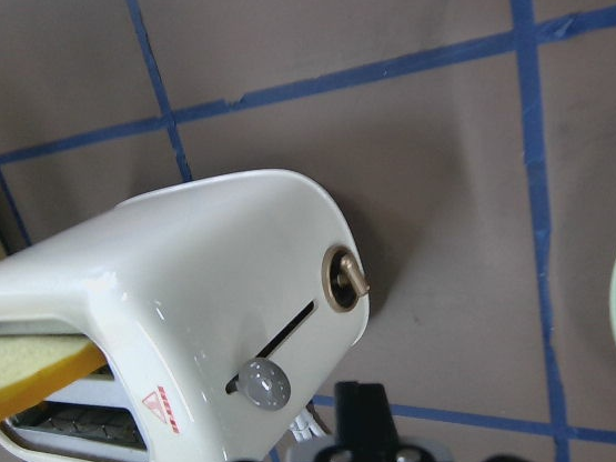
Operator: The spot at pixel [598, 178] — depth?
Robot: Around 25.4 centimeters.
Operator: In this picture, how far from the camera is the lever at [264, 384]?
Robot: Around 21.8 centimeters.
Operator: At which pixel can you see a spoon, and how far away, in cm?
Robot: There isn't a spoon in this view.
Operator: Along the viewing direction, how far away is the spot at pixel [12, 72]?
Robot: Around 44.2 centimeters.
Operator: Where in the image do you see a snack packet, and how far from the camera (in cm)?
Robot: No snack packet in view, so I can't say.
